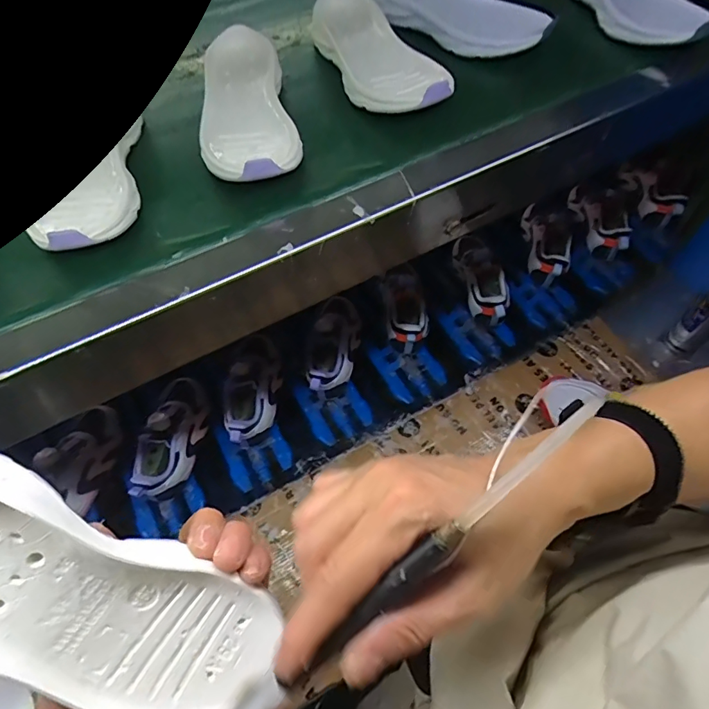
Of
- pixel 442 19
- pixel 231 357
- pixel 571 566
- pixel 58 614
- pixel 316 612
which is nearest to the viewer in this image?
pixel 316 612

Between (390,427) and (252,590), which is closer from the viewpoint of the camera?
(252,590)

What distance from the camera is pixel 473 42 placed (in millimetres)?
443

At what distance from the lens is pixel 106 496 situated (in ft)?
2.136

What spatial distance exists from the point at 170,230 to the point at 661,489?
1.216 feet

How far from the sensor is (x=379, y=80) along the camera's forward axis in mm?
426

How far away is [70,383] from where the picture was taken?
0.694 metres

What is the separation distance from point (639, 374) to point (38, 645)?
29.35 inches

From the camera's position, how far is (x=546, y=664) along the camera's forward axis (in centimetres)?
25.3

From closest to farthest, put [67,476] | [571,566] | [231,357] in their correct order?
1. [571,566]
2. [67,476]
3. [231,357]

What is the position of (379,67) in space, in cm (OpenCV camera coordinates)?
(2.3, -26.3, 43.5)

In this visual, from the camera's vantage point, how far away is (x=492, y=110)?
18.45 inches

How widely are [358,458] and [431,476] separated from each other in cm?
45.5

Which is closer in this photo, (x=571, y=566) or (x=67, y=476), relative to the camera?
(x=571, y=566)

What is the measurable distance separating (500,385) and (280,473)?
34.8 centimetres

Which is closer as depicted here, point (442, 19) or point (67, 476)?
point (442, 19)

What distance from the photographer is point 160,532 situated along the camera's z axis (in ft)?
2.106

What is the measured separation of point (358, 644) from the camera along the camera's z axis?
0.647 feet

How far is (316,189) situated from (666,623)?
1.185 ft

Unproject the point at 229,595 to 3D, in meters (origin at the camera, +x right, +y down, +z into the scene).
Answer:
(-0.066, 0.128, 0.252)

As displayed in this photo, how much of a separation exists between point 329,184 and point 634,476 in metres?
0.302

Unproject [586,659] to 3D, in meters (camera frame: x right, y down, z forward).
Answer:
(0.118, 0.155, 0.240)

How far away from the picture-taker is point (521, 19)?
1.371 feet
